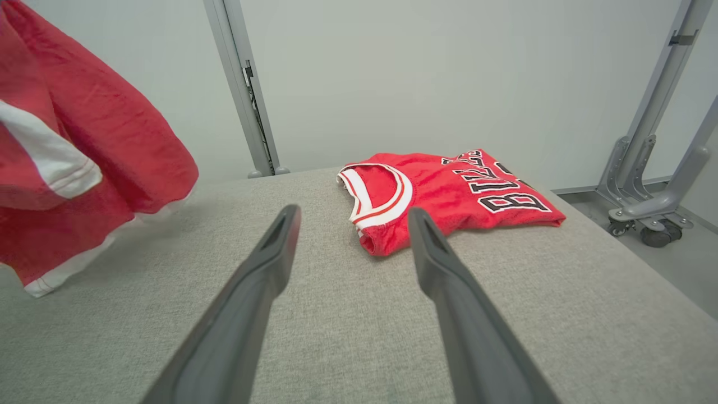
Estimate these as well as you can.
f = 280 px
Camera-to-point at column 262, row 304 range? Answer in centimeters. Roughly is fine. Digits only.
7
How far is the point at column 308, row 49 from me, looking through this camera? Answer in centimeters. Roughly is fine. Digits only.
58
Please estimate how far the point at column 308, row 49 lies from the point at column 318, row 66. Answer in centimeters. Roughly is fine. Digits only.
4
depth of the point at column 625, row 311
Answer in centimeters. Roughly is fine. Digits only.
20
Looking at this photo, is the point at column 168, row 299 or the point at column 442, row 142 farther from where the picture was taken?
point at column 442, row 142
which one closer to camera, the point at column 369, row 236 or the point at column 318, row 66?
point at column 369, row 236
